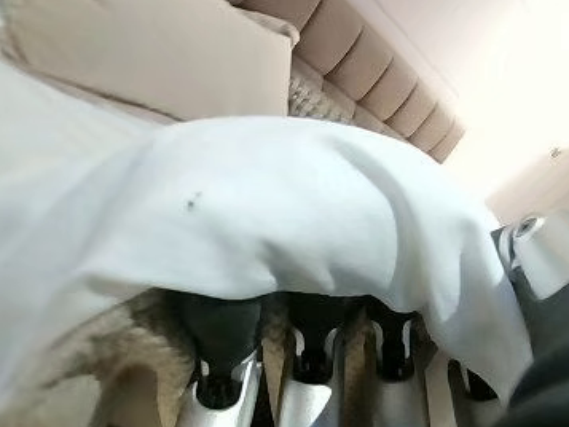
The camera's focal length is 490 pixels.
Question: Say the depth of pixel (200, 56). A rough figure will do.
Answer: 1086 mm

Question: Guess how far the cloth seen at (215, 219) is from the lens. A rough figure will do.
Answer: 91 mm

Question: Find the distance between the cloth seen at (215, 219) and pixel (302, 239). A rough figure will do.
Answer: 16 mm

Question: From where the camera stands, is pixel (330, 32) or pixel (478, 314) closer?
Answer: Pixel (478, 314)

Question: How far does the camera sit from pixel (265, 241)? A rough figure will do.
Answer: 91 mm

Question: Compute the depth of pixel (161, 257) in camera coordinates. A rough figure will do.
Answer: 92 mm

